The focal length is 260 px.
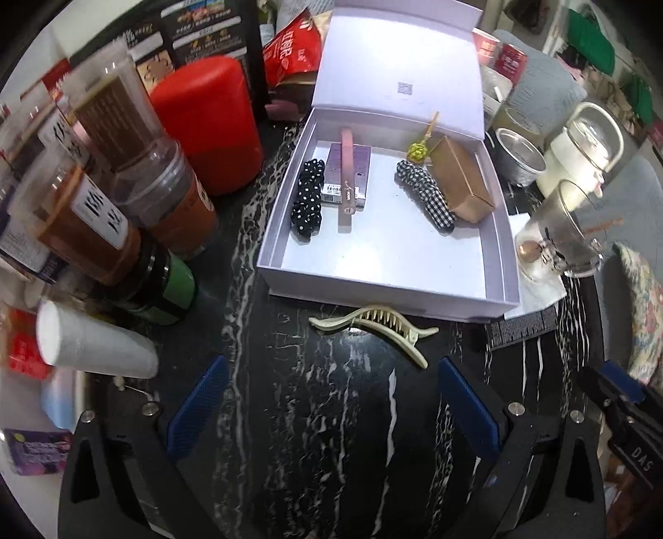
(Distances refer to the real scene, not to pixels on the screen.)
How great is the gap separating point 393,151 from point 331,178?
110 mm

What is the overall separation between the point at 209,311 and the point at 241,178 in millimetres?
153

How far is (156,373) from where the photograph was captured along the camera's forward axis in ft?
0.661

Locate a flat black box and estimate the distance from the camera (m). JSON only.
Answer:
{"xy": [519, 329], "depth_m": 0.199}

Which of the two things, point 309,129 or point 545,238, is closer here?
point 545,238

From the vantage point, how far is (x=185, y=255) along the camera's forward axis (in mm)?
231

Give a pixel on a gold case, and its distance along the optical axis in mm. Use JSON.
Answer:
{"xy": [462, 178], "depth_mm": 221}

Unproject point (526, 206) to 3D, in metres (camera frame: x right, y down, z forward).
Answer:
(0.288, -0.109, 0.279)

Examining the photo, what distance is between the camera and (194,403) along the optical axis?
7.3 centimetres

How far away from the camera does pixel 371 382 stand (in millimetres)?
204

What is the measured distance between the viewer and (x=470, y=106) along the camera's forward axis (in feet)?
0.768

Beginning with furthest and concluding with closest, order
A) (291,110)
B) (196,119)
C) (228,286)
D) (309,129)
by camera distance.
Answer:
(291,110)
(309,129)
(228,286)
(196,119)

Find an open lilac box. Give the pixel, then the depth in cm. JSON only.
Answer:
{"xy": [385, 290], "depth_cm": 18.3}

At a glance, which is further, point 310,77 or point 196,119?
point 310,77

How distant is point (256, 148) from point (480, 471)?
1.396 feet

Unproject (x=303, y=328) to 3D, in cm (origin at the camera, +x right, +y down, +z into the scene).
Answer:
(-2.4, 4.2, 22.2)

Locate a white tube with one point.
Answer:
[95,346]

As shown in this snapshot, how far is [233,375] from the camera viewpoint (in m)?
0.206

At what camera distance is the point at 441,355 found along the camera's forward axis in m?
0.211

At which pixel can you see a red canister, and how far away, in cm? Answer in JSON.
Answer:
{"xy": [206, 124], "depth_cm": 18.1}

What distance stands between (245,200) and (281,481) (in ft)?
0.962

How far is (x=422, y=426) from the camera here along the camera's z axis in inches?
7.42
